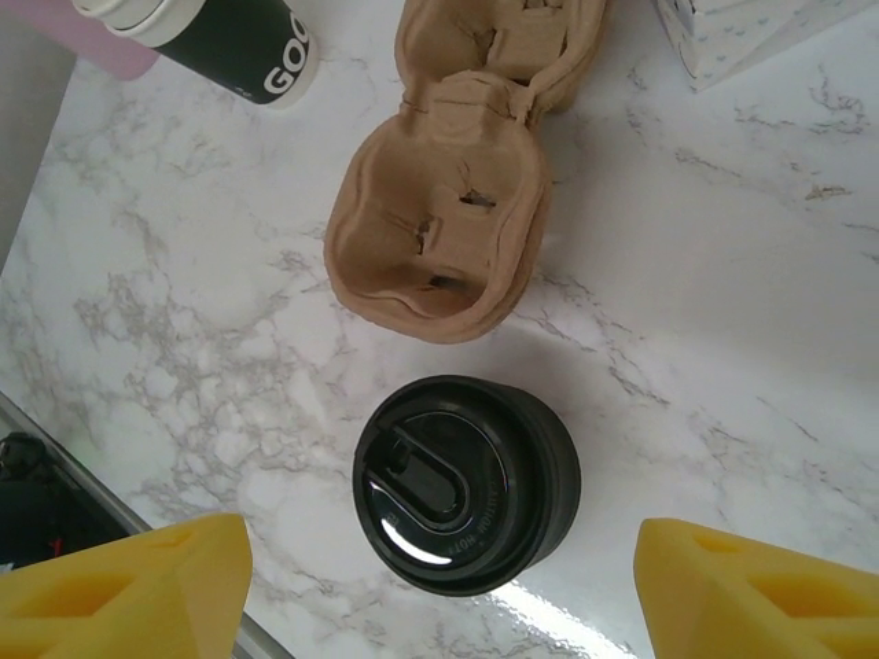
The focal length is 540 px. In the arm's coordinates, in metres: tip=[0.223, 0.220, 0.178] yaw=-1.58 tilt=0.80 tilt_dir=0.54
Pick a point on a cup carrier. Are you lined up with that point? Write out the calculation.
Cup carrier: at (447, 232)
Spot straight below the gripper: (627, 494)
Gap right in the picture ≈ -0.078 m
Gap up in the picture ≈ 0.131 m
Picture right, in the arm's axes = (cos(yaw), sin(yaw)) = (cos(-1.58), sin(-1.58)) = (-0.009, -1.000)
Picture up, in the arm's axes = (-sin(yaw), cos(yaw)) = (1.000, -0.009)
Move = gap right · picture right + gap up · picture up = -0.078 · (-0.009, -1.000) + 0.131 · (1.000, -0.009) = (0.132, 0.077) m
Goal = tip + move = (0.223, 0.220) + (0.132, 0.077) = (0.355, 0.297) m
Length of the move = √(0.132² + 0.077²) = 0.153 m
Lined up (within 0.02 m)? 0.153 ≥ 0.02, so no
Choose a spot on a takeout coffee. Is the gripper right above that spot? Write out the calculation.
Takeout coffee: at (464, 482)
Spot straight below the gripper: (627, 494)
Gap right in the picture ≈ -0.047 m
Gap up in the picture ≈ 0.007 m
Picture right, in the arm's axes = (cos(yaw), sin(yaw)) = (cos(-1.58), sin(-1.58)) = (-0.009, -1.000)
Picture up, in the arm's axes = (-sin(yaw), cos(yaw)) = (1.000, -0.009)
Move = gap right · picture right + gap up · picture up = -0.047 · (-0.009, -1.000) + 0.007 · (1.000, -0.009) = (0.007, 0.047) m
Goal = tip + move = (0.223, 0.220) + (0.007, 0.047) = (0.230, 0.267) m
Length of the move = √(0.007² + 0.047²) = 0.048 m
Lined up (within 0.02 m)? 0.048 ≥ 0.02, so no
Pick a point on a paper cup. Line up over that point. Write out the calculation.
Paper cup: at (235, 50)
Spot straight below the gripper: (627, 494)
Gap right in the picture ≈ -0.197 m
Gap up in the picture ≈ 0.258 m
Picture right, in the arm's axes = (cos(yaw), sin(yaw)) = (cos(-1.58), sin(-1.58)) = (-0.009, -1.000)
Picture up, in the arm's axes = (-sin(yaw), cos(yaw)) = (1.000, -0.009)
Move = gap right · picture right + gap up · picture up = -0.197 · (-0.009, -1.000) + 0.258 · (1.000, -0.009) = (0.260, 0.195) m
Goal = tip + move = (0.223, 0.220) + (0.260, 0.195) = (0.483, 0.415) m
Length of the move = √(0.260² + 0.195²) = 0.325 m
Lined up already (within 0.02 m)? 0.325 ≥ 0.02, so no
